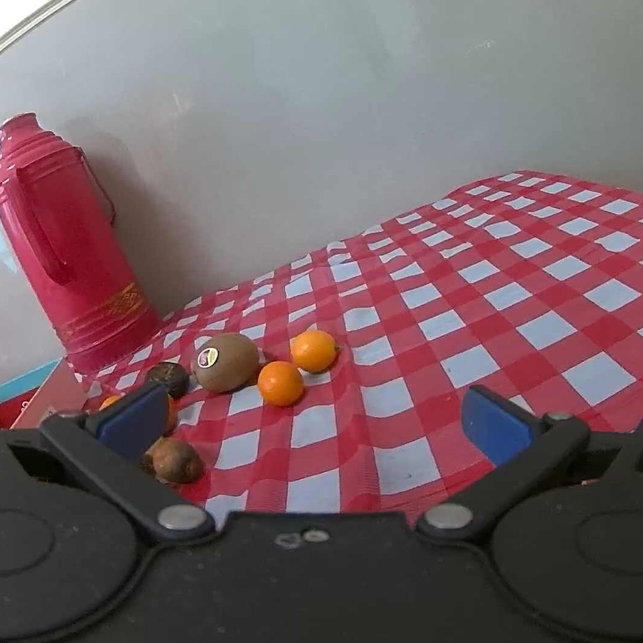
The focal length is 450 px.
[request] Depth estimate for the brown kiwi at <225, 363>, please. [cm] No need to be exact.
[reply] 35 centimeters
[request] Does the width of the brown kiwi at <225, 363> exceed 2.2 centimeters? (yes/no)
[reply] Yes
